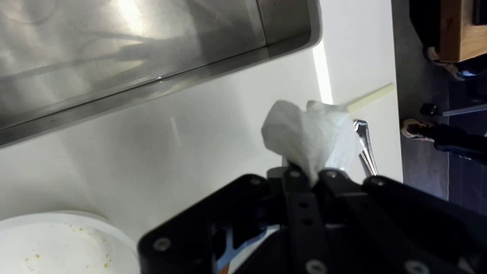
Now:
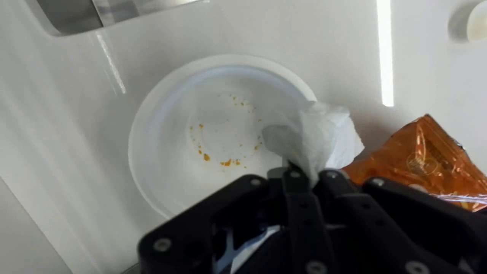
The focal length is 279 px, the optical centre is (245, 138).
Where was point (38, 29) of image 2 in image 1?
out of view
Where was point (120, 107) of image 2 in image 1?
out of view
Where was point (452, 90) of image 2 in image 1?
hidden
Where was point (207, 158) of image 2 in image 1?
out of view
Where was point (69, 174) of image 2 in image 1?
out of view
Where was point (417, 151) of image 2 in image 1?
out of view
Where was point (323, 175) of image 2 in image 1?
on the gripper
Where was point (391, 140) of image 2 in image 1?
hidden
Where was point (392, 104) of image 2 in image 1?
hidden
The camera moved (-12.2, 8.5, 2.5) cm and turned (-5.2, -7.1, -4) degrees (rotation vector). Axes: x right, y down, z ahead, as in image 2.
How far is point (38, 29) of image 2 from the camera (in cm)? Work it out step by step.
Same point in image 1: out of view, so can't triangulate
Depth ~ 21.4 cm
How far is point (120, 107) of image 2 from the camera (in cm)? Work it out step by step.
Same point in image 1: out of view, so can't triangulate
Depth ~ 24.5 cm
